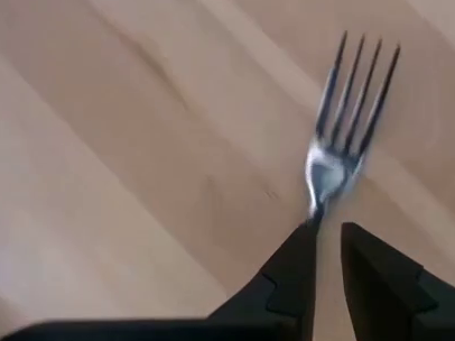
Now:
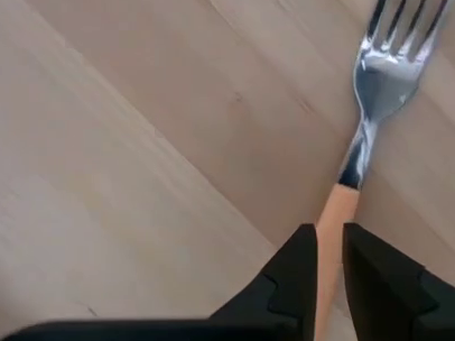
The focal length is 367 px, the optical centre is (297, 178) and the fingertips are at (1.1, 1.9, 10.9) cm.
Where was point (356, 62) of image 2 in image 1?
[308, 153]
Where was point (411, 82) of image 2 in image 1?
[353, 166]
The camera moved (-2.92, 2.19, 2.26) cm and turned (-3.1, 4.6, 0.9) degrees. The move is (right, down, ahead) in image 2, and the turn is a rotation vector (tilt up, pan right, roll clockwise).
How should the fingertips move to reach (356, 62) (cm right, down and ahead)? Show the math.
Match in image 1: (308, 153)
Lens distortion: small
Corrected for the turn = (308, 153) rotated by (3.1, -4.6, -0.9) degrees = (278, 133)
Disparity in x = 278 − 356 = -78 px
Pixels from centre = 278 − 297 = -19 px
Depth = (focal length × move right − pixels from centre × move ahead) / disparity = (367 × (-2.92) − (-19) × 2.26) / (-78) = (-1071.64 − (-42.94)) / (-78) = -1028.7 / (-78) = 13.2 cm
Right of the camera = (x − centre x) × depth / focal length = (356 − 297) × 13.2 / 367 = 2.1 cm
Down from the camera = (y − centre y) × depth / focal length = (62 − 178) × 13.2 / 367 = -4.2 cm
Offset = (right, down, depth) − fingertips = (2.1, -4.2, 13.2) − (1.1, 1.9, 10.9) = (1.0, -6.1, 2.3) cm
Would the fingertips close on that exact spot? no
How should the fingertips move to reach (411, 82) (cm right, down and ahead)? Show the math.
Match in image 1: (353, 166)
Lens distortion: small
Corrected for the turn = (353, 166) rotated by (3.1, -4.6, -0.9) degrees = (323, 146)
Disparity in x = 323 − 411 = -88 px
Pixels from centre = 323 − 297 = 26 px
Depth = (focal length × move right − pixels from centre × move ahead) / disparity = (367 × (-2.92) − 26 × 2.26) / (-88) = (-1071.64 − 58.76) / (-88) = -1130.4 / (-88) = 12.8 cm
Right of the camera = (x − centre x) × depth / focal length = (411 − 297) × 12.8 / 367 = 4.0 cm
Down from the camera = (y − centre y) × depth / focal length = (82 − 178) × 12.8 / 367 = -3.3 cm
Offset = (right, down, depth) − fingertips = (4.0, -3.3, 12.8) − (1.1, 1.9, 10.9) = (2.9, -5.2, 1.9) cm
Would the fingertips close on that exact spot? no
